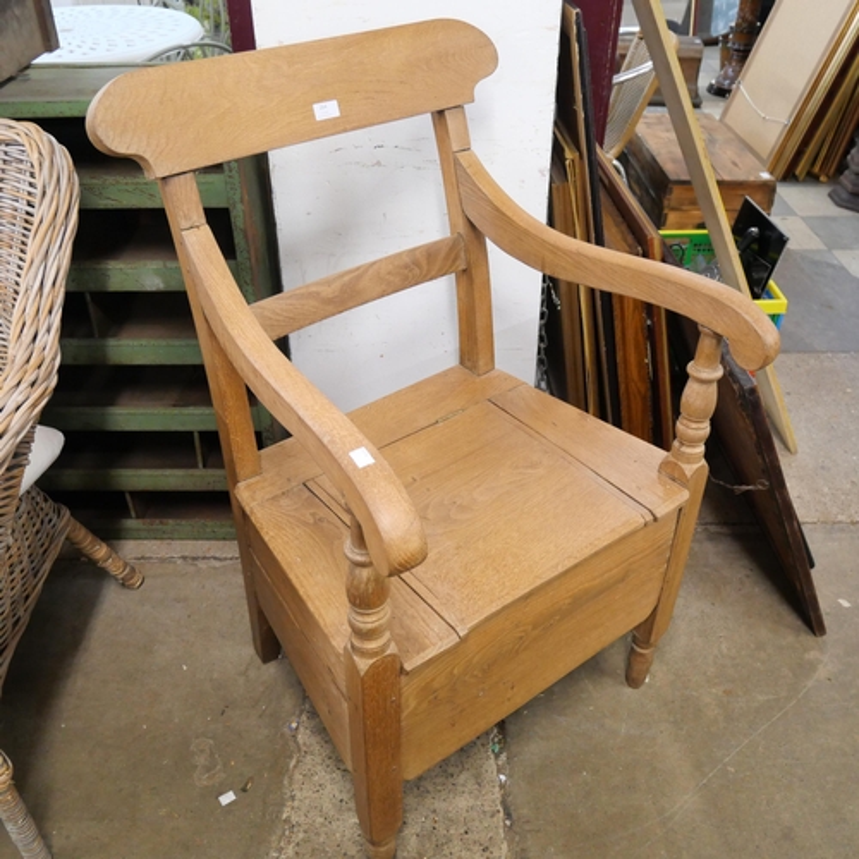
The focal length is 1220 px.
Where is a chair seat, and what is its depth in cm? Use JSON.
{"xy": [464, 509], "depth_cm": 155.7}
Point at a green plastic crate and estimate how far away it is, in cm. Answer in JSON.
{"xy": [705, 253], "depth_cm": 259.7}
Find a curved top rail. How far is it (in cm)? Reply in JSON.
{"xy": [286, 95], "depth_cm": 146.0}
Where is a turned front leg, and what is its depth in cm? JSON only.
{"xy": [693, 480], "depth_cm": 157.7}
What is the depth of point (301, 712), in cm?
182.1
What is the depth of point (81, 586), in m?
2.03
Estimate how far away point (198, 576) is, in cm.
205.5
